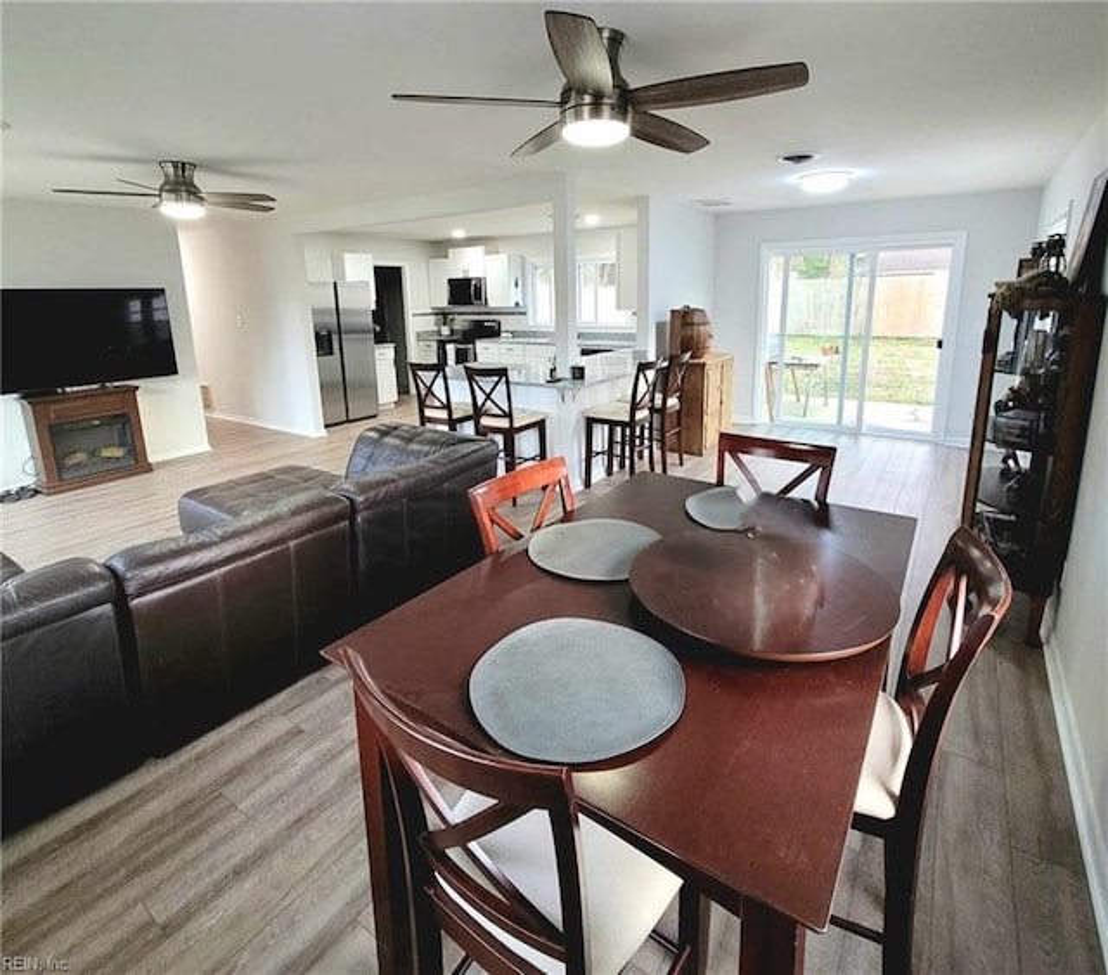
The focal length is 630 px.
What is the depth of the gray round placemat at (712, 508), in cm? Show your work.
Edge pixels: (684, 507), (748, 507)
Physical size ≈ 20.9 cm
Size in pixels = 748 - 684 = 64 px
Distance = focal length * physical size / size in pixels = 630 * 20.9 / 64 = 205.7 cm
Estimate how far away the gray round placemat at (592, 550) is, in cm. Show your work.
Edge pixels: (528, 539), (657, 539)
Physical size ≈ 37.0 cm
Size in pixels = 657 - 528 = 129 px
Distance = focal length * physical size / size in pixels = 630 * 37.0 / 129 = 180.7 cm
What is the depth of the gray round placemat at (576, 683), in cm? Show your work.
Edge pixels: (467, 691), (686, 691)
Physical size ≈ 40.4 cm
Size in pixels = 686 - 467 = 219 px
Distance = focal length * physical size / size in pixels = 630 * 40.4 / 219 = 116.2 cm
